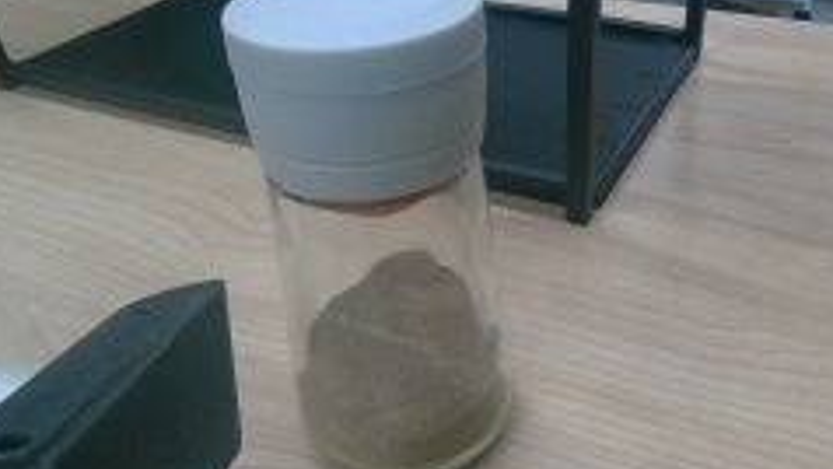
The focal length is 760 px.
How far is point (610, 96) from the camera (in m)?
0.413
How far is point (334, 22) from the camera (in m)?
0.152
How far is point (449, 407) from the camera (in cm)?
20.7
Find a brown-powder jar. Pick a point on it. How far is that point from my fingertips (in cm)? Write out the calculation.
Where the fingertips would meet: at (556, 307), depth: about 11.2 cm
Brown-powder jar: at (383, 218), depth: about 16.8 cm
Ahead = object depth - fingertip depth = 16.8 - 11.2 = 5.6 cm
Right of the fingertips: about -3.4 cm
Down from the fingertips: about -1.6 cm
Total distance = sqrt(ahead^2 + right^2 + down^2) = sqrt(5.6^2 + (-3.4)^2 + (-1.6)^2) = 6.7 cm
